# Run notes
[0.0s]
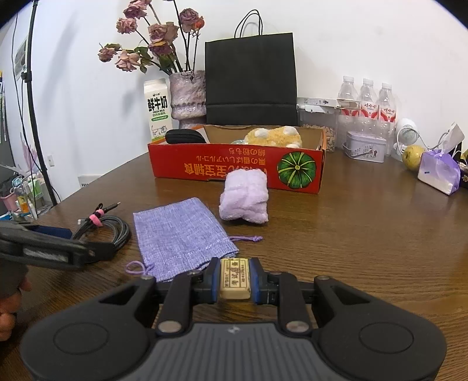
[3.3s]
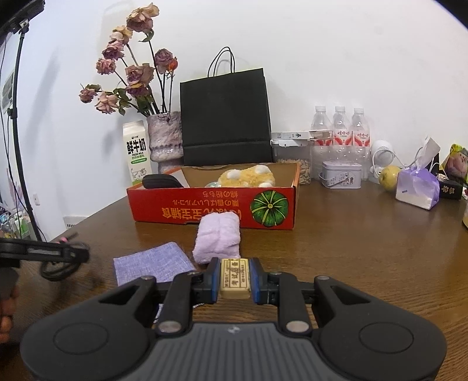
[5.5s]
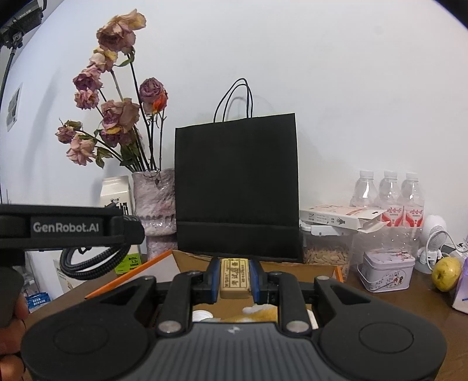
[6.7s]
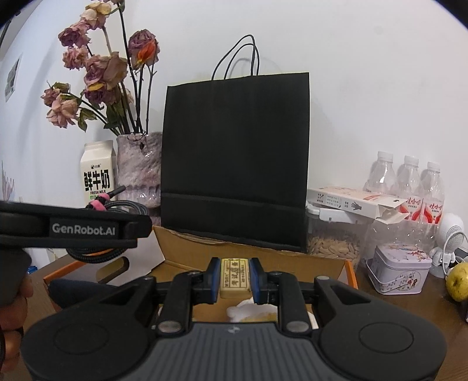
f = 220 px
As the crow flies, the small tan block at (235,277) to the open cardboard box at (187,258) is 26 centimetres.
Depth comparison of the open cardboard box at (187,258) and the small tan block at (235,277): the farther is the open cardboard box.
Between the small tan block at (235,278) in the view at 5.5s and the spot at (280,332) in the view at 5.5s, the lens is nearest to the spot at (280,332) in the view at 5.5s.
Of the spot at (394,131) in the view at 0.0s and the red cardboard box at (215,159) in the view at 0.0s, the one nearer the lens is the red cardboard box at (215,159) in the view at 0.0s.
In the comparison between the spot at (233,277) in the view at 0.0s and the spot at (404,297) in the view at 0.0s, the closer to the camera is the spot at (233,277) in the view at 0.0s.
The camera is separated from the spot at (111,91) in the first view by 74 centimetres.
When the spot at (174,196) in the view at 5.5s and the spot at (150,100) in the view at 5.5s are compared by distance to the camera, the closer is the spot at (150,100) in the view at 5.5s.
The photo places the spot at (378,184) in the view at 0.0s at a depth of 35 centimetres.
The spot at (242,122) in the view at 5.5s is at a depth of 38 centimetres.
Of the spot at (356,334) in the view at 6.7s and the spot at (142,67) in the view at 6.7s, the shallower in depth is the spot at (356,334) in the view at 6.7s.
